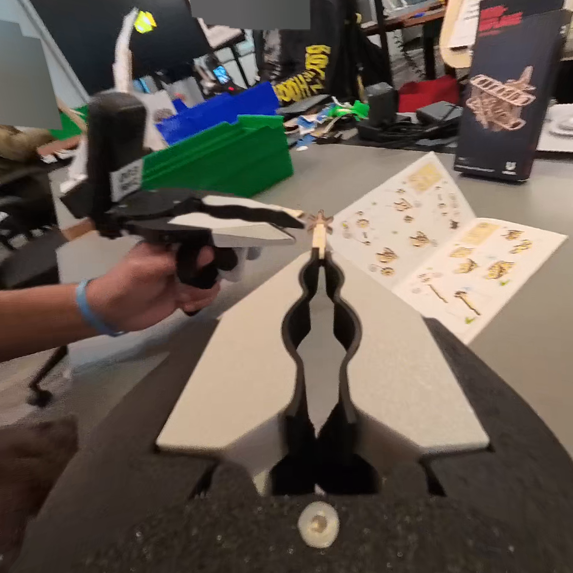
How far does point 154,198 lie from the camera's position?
0.325 m

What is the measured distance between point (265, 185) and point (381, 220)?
36.2cm

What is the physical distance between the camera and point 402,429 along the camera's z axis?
0.210 ft

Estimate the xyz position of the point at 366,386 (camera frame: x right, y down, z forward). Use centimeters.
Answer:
(1.8, 2.2, 7.4)

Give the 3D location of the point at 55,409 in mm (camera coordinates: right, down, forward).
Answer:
(-874, 476, 1429)

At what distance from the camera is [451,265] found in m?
0.308

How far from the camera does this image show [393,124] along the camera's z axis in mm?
604

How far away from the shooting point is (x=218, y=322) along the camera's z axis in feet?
0.319

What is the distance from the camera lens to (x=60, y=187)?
4.386ft

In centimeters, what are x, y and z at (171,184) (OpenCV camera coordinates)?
(-17.4, -15.8, 55.8)

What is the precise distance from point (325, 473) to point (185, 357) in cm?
16.5

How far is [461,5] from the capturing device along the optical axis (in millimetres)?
428

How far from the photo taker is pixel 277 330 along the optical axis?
0.301 feet

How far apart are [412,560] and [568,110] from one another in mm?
663

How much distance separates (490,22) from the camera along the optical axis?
0.353m

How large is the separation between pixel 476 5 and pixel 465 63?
6.4 centimetres
